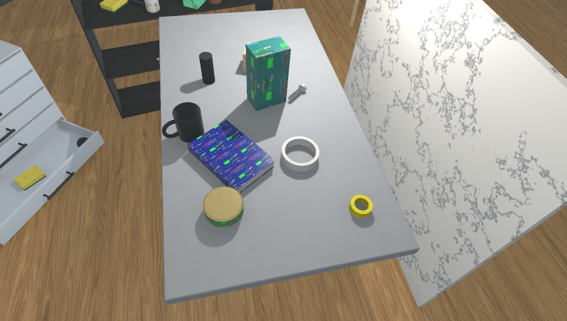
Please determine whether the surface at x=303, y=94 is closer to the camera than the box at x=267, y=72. No
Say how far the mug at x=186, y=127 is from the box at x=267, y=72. ~23.9 cm
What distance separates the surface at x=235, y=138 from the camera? ~85.0 cm
